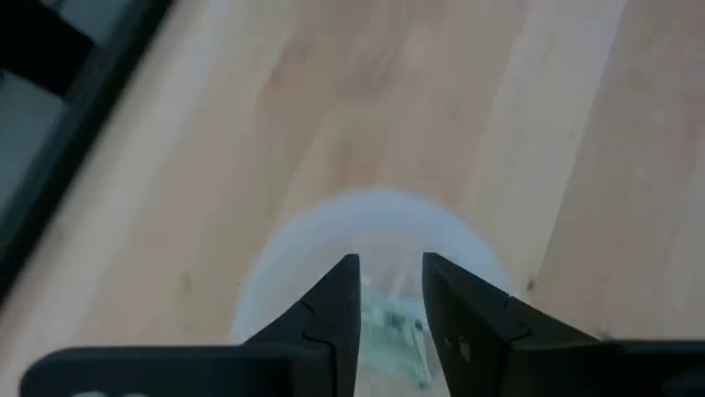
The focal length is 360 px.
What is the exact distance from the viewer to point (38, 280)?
239 millimetres

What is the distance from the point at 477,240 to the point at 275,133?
136 mm

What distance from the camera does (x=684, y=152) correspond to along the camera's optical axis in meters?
0.167

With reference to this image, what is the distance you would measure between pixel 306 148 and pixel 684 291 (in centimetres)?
19.7

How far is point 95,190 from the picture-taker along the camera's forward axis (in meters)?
0.249

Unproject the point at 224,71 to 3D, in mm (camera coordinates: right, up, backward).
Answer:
(-93, 92, -251)

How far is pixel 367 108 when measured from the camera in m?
0.215

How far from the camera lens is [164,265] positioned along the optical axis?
0.219m

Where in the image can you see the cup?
(375, 221)

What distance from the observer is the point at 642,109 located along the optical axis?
177 millimetres

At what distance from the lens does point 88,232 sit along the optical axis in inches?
9.46

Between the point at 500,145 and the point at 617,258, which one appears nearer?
the point at 617,258

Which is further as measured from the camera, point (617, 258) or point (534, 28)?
point (534, 28)

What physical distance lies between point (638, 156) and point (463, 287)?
0.497 feet

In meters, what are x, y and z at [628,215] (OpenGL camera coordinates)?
(0.128, -0.006, -0.165)

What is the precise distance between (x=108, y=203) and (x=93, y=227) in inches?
0.75

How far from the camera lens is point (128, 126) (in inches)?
10.17
